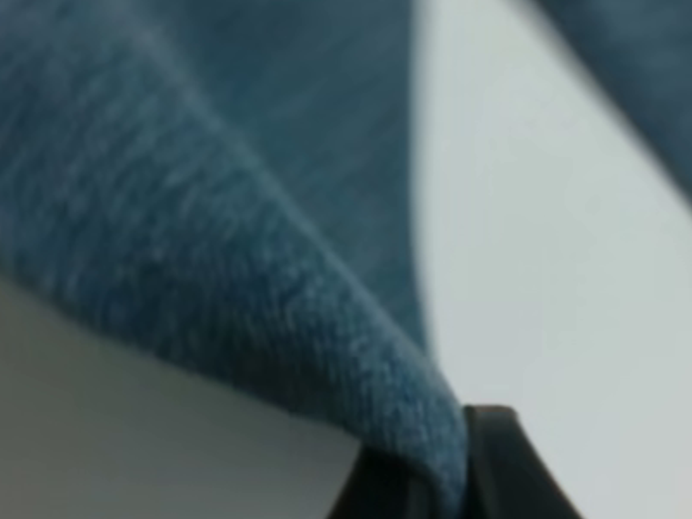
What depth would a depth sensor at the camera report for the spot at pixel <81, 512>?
That's 0.218 metres.
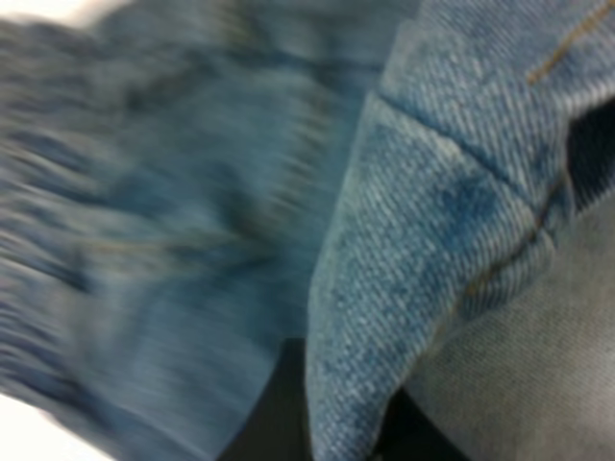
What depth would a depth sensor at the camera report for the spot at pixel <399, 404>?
That's 0.092 metres.
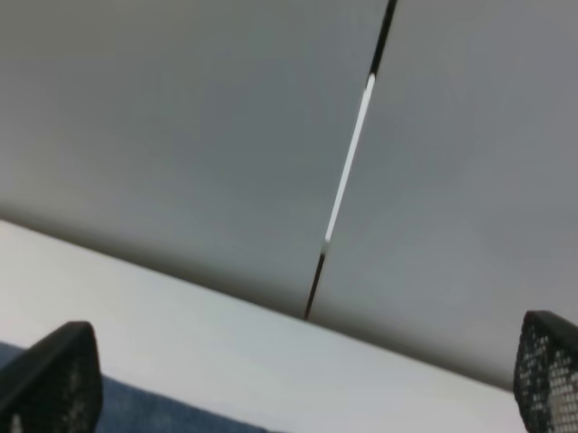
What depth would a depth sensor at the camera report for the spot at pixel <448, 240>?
That's 0.341 metres.
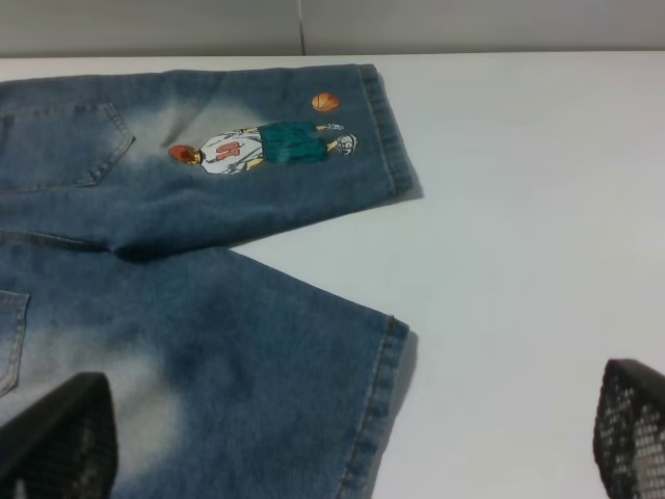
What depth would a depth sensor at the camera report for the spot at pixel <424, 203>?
That's 0.515 metres.
